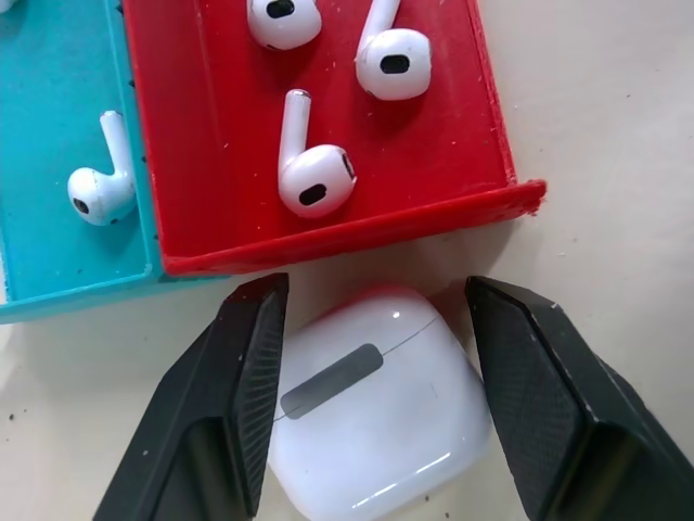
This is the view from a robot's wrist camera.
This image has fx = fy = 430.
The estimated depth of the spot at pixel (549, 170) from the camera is 9.8 cm.
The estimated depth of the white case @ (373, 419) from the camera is 9.1 cm.
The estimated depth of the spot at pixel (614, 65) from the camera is 9.7 cm.
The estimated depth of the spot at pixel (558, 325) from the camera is 7.1 cm.
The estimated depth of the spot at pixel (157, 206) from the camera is 8.6 cm.
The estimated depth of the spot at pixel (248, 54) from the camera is 11.5 cm.
